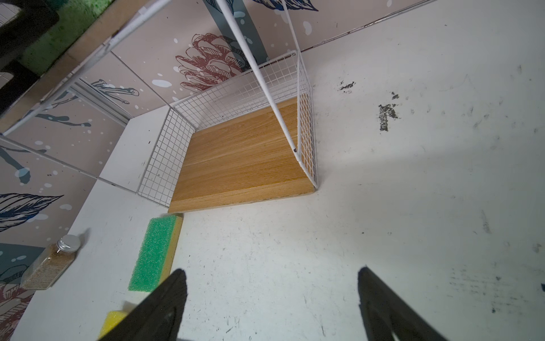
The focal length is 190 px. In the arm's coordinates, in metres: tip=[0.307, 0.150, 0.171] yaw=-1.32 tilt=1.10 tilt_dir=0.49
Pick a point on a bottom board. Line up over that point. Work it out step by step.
Bottom board: at (244, 165)
Where the gripper would land: (328, 290)
Offset right in the image ≈ -0.115 m
Offset up in the image ≈ 0.180 m
Image right, in the arm's axes = (cos(yaw), sin(yaw)) = (cos(-1.32), sin(-1.32)) = (0.248, -0.969)
Image up, in the arm's axes = (-sin(yaw), cos(yaw)) = (0.969, 0.248)
Move = offset right × image right + offset up × image up = -0.115 × (0.248, -0.969) + 0.180 × (0.969, 0.248) = (0.146, 0.156) m
Goal = tip + move = (0.307, 0.150) + (0.146, 0.156) = (0.453, 0.306) m
Distance to move = √(0.146² + 0.156²) = 0.214 m
Lined up to begin with (within 0.02 m)? 0.214 ≥ 0.02, so no
